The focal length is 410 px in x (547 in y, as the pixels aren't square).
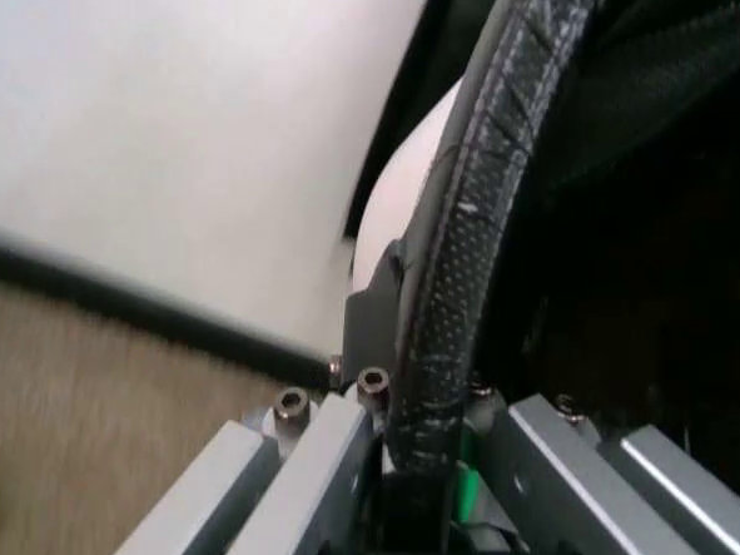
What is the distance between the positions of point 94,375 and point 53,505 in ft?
0.355

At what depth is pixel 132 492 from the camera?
388mm

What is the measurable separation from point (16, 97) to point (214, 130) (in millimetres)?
158

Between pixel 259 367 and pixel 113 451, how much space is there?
0.174 m

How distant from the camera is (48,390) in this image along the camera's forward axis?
40.0cm

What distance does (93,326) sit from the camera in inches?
17.99

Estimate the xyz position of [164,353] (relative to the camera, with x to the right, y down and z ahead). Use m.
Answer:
(-0.247, 0.069, 0.486)

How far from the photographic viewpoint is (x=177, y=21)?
32.7cm

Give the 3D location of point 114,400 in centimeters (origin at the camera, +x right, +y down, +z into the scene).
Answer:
(-27.3, 9.9, 42.8)

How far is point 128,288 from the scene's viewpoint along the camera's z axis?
442 millimetres

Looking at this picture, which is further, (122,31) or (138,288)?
(138,288)

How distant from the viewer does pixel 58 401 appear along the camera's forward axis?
39.9 centimetres

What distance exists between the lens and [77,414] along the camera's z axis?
40.2 cm

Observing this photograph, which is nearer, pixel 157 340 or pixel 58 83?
pixel 58 83

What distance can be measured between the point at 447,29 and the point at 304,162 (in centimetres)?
16.2

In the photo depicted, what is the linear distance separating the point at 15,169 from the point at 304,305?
0.957 ft

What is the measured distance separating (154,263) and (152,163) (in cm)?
9.1

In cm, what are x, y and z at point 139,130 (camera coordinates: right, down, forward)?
(-20.8, -9.9, 36.4)

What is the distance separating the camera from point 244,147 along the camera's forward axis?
0.385 metres

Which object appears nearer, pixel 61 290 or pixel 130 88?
pixel 130 88

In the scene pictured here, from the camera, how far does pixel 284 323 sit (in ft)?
1.633
